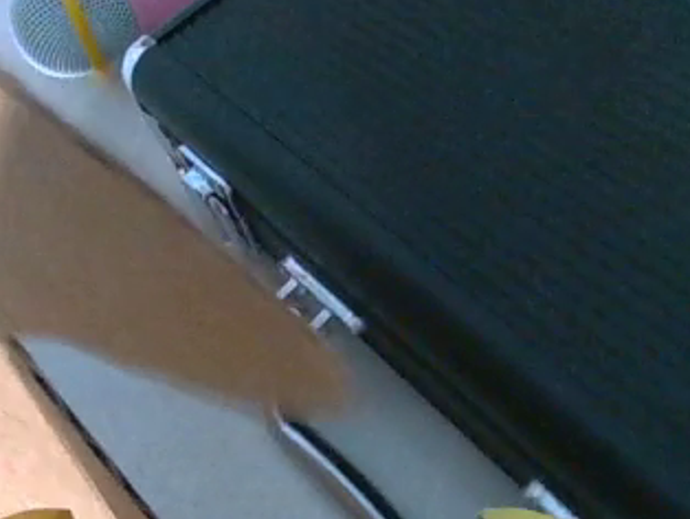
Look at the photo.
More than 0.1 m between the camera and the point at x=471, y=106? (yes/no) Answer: yes
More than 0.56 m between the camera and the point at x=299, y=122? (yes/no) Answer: no
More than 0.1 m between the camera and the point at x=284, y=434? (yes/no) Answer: yes
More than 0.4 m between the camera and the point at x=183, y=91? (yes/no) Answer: no
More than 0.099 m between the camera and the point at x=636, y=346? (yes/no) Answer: yes
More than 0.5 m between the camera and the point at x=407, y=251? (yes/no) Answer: no
